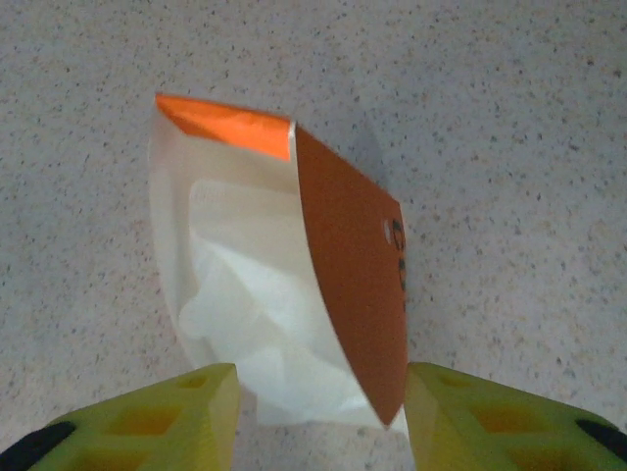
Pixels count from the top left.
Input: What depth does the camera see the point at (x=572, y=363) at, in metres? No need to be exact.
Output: From where the picture was taken, the point at (x=572, y=363) is about 0.19 metres away.
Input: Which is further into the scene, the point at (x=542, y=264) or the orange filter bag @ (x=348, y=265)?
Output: When the point at (x=542, y=264) and the orange filter bag @ (x=348, y=265) are compared by camera distance, the farther is the point at (x=542, y=264).
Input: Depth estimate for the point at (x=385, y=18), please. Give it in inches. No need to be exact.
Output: From where the picture was taken, the point at (x=385, y=18) is about 10 inches away.
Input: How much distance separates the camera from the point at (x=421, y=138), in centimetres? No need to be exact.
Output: The camera sees the point at (x=421, y=138) at a depth of 23 centimetres.
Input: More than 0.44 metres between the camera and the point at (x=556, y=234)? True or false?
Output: False
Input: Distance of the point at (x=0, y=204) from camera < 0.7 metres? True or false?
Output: True
